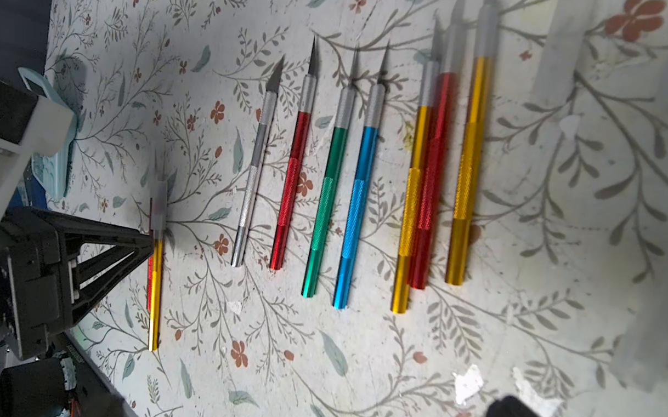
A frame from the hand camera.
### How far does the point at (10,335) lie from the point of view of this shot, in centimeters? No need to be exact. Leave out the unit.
20

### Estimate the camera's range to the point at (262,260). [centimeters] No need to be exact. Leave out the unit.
25

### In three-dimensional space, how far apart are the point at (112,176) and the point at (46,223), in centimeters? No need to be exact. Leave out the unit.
18

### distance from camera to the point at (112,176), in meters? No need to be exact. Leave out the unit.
0.38

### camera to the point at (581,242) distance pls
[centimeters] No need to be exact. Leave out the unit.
15

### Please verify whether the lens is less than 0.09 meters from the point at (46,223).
no

